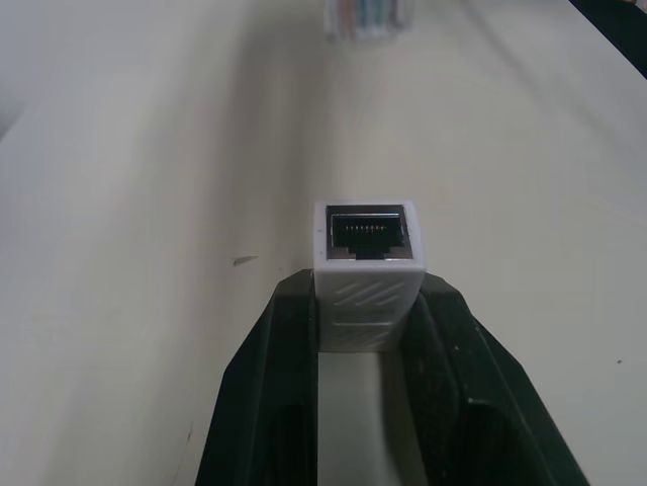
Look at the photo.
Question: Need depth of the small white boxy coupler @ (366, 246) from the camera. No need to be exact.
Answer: 0.08 m

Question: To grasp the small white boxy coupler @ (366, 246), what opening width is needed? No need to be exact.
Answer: 0.02 m

